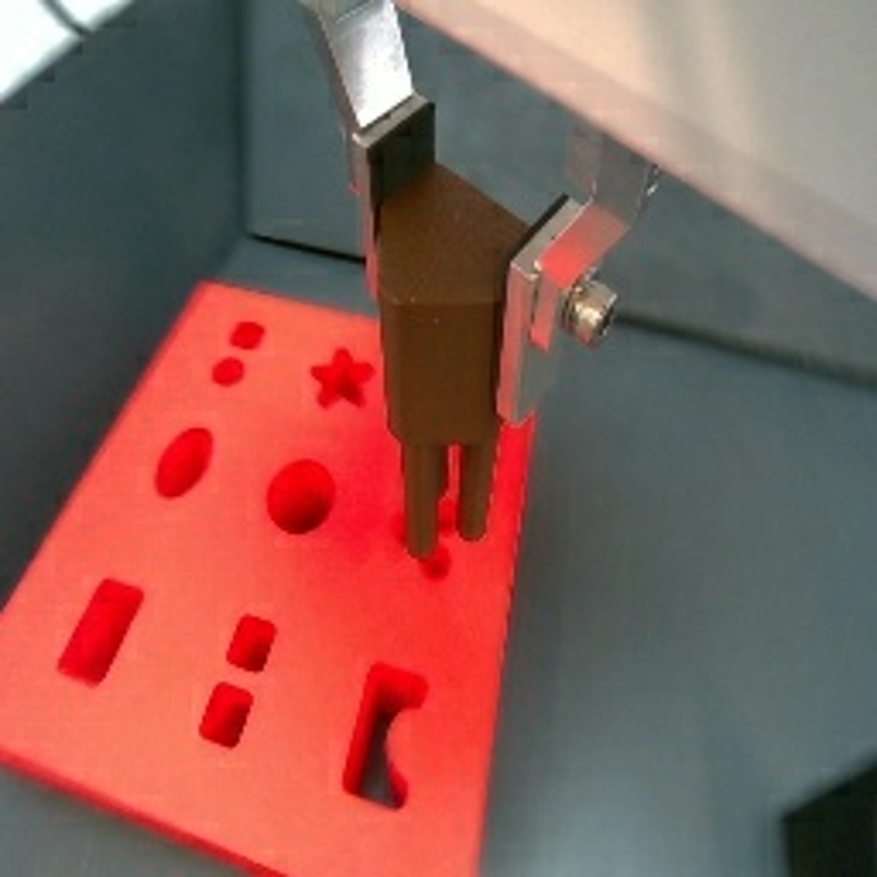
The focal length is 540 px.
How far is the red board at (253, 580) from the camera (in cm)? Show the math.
Actual size ≈ 22.8 cm
Edge pixels: (40, 554), (506, 611)
Size in the image = √((506 − 40)² + (611 − 554)²) = 469 px
Distance from the camera = focal length × actual size ÷ size in the image = 540 × 22.8 ÷ 469 = 26.3 cm
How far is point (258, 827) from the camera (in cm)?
20.6
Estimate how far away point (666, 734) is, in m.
0.272
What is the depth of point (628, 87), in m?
0.071
